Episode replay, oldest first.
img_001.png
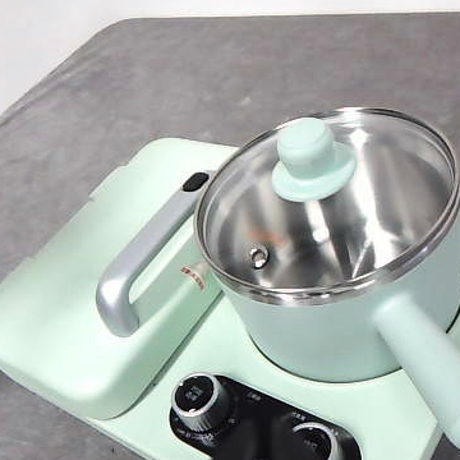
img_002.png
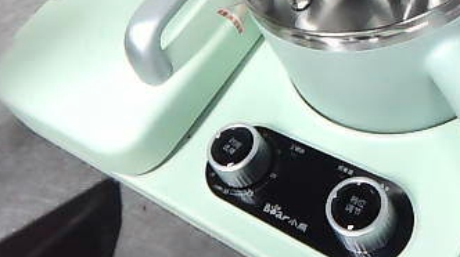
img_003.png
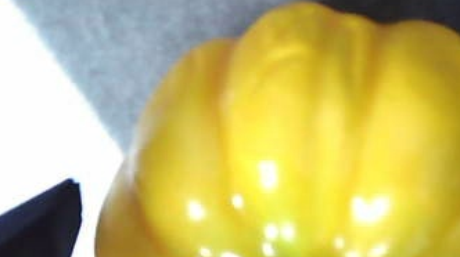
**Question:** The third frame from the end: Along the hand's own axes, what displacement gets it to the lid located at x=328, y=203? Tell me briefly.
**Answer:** It needs 0.037 m right, 0.008 m up and 0.214 m forward.

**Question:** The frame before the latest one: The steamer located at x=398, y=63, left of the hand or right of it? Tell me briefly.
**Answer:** Right, that's it.

